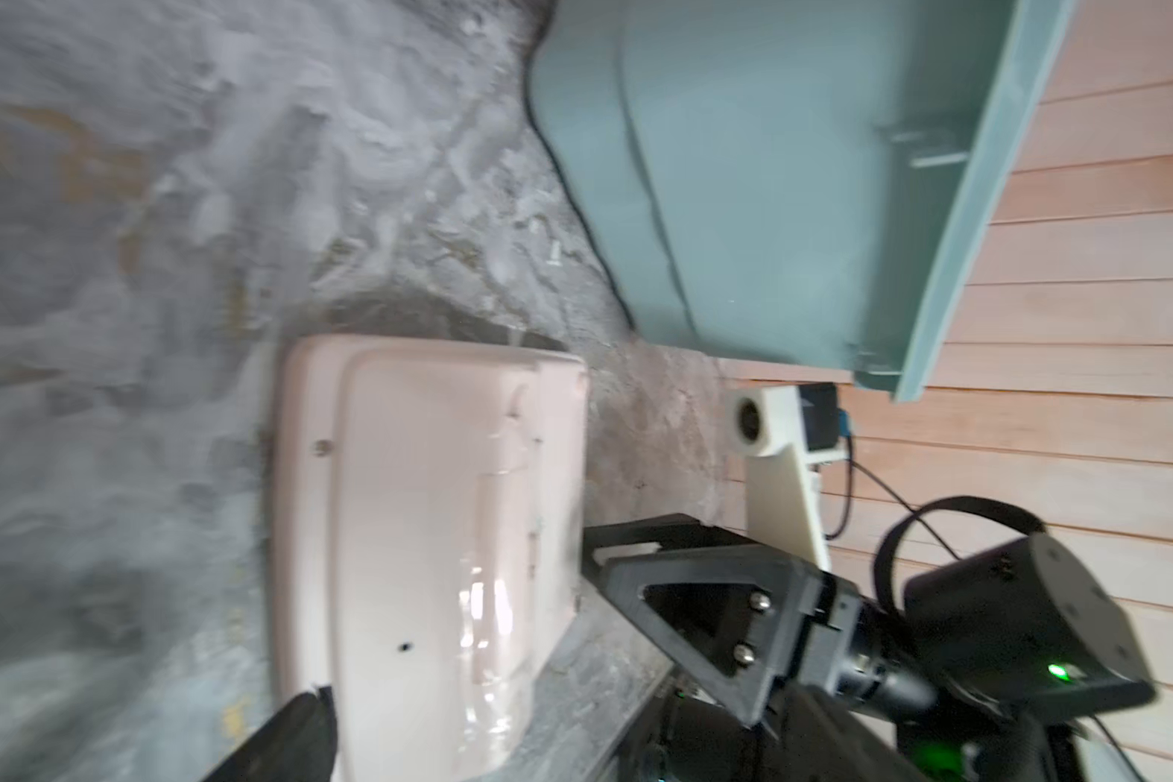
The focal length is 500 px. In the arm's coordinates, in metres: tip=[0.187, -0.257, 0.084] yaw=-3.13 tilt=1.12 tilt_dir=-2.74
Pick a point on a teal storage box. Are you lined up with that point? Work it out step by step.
Teal storage box: at (781, 118)
Where the gripper would land if it went straight down: (367, 638)
Offset right in the image ≈ 0.086 m
Offset up in the image ≈ 0.125 m
Image right, in the arm's axes = (cos(yaw), sin(yaw)) = (cos(-3.13), sin(-3.13)) = (-1.000, -0.012)
Image up, in the arm's axes = (-sin(yaw), cos(yaw)) = (0.012, -1.000)
Move = offset right · image right + offset up · image up = 0.086 · (-1.000, -0.012) + 0.125 · (0.012, -1.000) = (-0.084, -0.126) m
Goal = tip + move = (0.187, -0.257) + (-0.084, -0.126) = (0.103, -0.383) m
Distance to move = √((-0.084)² + (-0.126)²) = 0.151 m
Lined up (within 0.02 m)? 0.151 ≥ 0.02, so no
